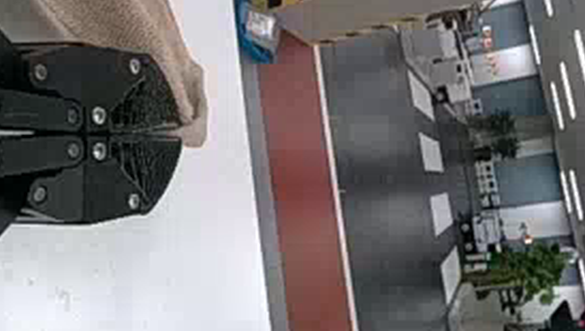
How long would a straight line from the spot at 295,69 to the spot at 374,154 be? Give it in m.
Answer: 1.627 m
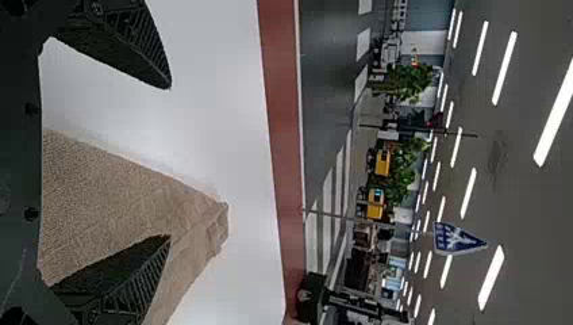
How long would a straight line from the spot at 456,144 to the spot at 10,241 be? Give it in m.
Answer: 9.147 m
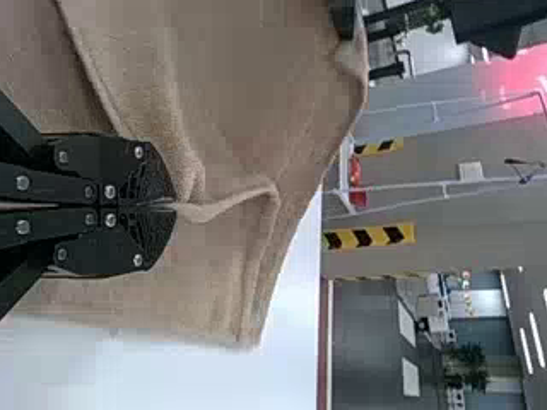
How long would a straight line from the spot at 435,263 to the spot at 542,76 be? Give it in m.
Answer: 1.366 m
